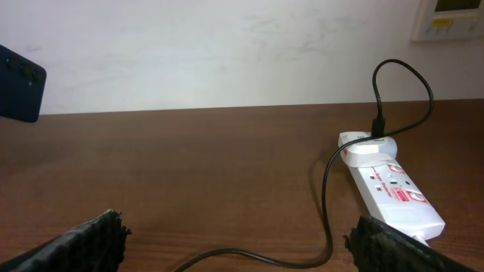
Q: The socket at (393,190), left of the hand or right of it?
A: right
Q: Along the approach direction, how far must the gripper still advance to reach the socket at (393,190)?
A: roughly 17.4 centimeters
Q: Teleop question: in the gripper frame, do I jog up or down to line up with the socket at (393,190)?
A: down
